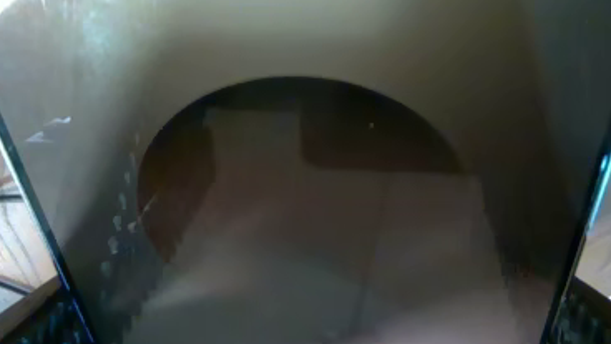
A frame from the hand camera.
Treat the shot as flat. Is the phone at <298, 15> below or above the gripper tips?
above
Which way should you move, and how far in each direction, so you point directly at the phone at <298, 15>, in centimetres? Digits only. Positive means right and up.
[-0.2, +5.4]
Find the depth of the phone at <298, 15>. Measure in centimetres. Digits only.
6.4
